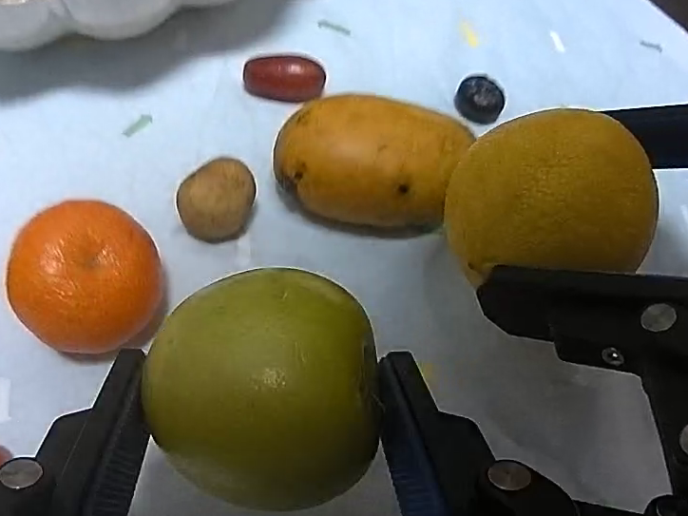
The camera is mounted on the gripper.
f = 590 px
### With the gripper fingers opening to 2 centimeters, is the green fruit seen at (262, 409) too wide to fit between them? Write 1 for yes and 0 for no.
1

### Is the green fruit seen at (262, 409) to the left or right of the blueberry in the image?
Left

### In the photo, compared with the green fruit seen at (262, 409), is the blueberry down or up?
Up

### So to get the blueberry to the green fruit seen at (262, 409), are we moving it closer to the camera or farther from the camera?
Closer

